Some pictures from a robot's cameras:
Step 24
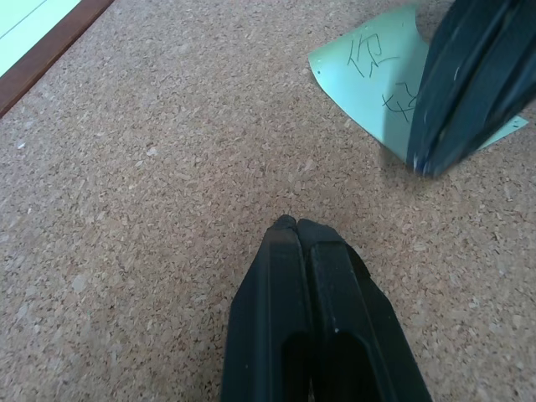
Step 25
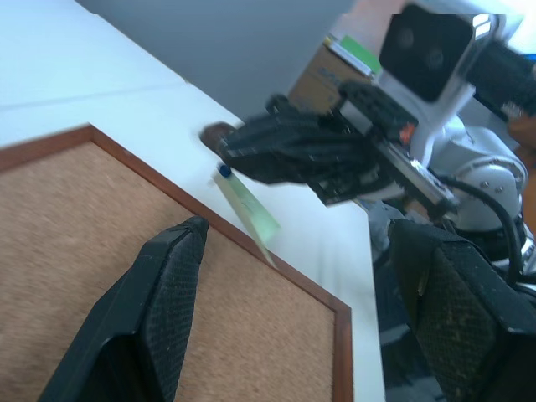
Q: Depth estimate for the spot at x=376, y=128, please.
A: 0.155 m
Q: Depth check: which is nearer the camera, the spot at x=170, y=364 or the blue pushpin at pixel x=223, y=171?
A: the spot at x=170, y=364
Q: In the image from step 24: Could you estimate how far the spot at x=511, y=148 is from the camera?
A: 0.118 m
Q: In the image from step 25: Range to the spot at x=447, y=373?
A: 0.068 m
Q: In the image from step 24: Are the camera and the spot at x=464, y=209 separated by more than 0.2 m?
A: no
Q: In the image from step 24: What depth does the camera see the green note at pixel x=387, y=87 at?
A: 0.137 m
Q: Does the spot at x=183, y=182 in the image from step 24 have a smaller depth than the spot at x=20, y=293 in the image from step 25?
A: yes
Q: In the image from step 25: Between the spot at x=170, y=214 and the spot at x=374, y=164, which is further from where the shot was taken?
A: the spot at x=170, y=214
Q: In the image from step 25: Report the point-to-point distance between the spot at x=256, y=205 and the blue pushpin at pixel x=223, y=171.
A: 0.025 m
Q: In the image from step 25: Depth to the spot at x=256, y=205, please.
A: 0.151 m
